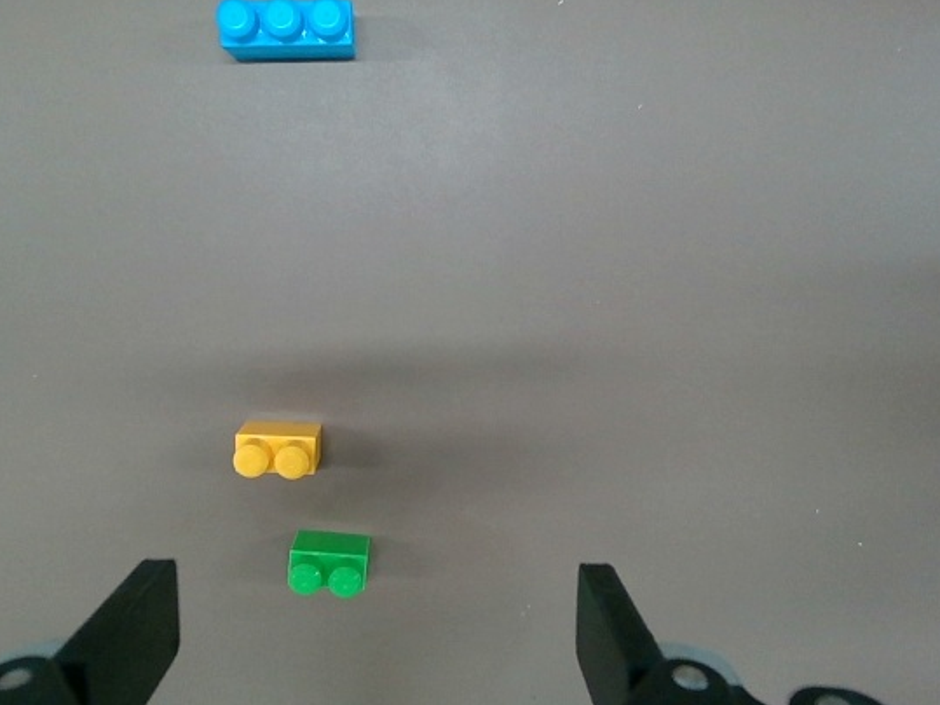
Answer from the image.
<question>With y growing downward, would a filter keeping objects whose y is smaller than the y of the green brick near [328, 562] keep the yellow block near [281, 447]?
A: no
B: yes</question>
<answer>B</answer>
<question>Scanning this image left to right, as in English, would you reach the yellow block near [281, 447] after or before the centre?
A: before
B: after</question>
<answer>A</answer>
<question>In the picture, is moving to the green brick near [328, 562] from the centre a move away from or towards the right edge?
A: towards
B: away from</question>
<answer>B</answer>
